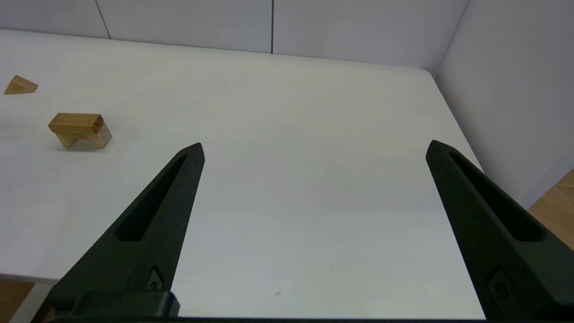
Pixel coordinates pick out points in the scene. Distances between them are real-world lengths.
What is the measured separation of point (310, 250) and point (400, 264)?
0.096 metres

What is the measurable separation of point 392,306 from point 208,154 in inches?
11.27

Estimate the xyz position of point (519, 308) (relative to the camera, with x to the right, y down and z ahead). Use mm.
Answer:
(56, 35, 69)

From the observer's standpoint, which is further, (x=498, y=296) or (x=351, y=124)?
(x=351, y=124)

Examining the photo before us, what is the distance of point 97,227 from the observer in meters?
0.310

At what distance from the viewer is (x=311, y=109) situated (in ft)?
1.604

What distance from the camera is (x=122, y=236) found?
0.256 feet

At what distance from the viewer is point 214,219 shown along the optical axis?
0.327 meters

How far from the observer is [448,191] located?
0.339 ft

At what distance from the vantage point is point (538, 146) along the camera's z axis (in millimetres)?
356

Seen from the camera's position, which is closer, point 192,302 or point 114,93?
point 192,302

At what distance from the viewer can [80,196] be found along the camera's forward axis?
337 mm

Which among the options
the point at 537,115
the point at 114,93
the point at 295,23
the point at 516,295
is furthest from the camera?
the point at 295,23

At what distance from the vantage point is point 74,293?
61 millimetres

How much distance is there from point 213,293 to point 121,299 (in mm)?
234

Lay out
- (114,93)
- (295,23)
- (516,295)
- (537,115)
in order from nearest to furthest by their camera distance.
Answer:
(516,295), (537,115), (114,93), (295,23)

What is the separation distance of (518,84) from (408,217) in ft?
0.820

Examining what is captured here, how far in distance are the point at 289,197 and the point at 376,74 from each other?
14.47 inches

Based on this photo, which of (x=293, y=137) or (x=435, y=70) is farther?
(x=435, y=70)

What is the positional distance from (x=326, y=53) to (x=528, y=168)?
406 millimetres

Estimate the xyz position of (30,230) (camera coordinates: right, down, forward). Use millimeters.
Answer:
(-272, 71, 304)

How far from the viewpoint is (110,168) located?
0.371 m

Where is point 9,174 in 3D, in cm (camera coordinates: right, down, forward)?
(-34.4, 1.3, 35.6)
